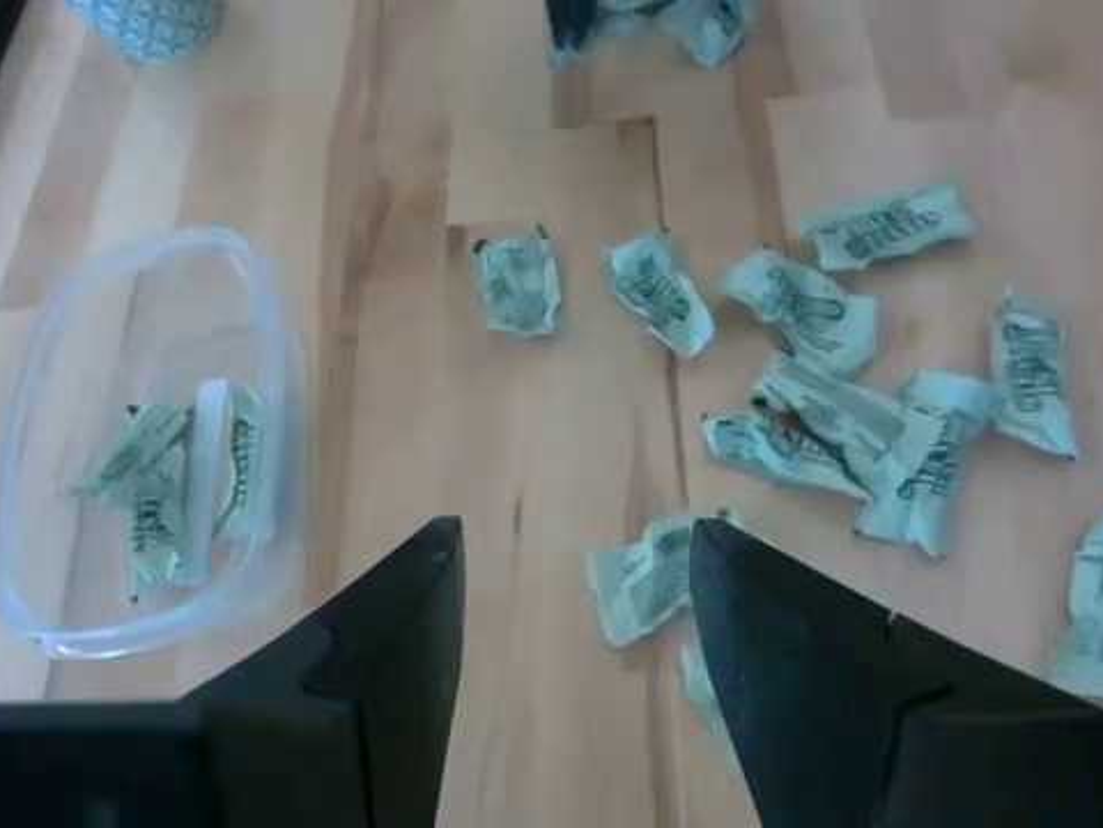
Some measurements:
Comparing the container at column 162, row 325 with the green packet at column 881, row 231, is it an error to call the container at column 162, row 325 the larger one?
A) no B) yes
A)
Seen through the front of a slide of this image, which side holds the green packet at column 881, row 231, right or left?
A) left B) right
B)
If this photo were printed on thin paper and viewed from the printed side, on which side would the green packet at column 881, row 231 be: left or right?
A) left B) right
B)
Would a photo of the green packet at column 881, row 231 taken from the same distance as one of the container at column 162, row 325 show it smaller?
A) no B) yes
B)
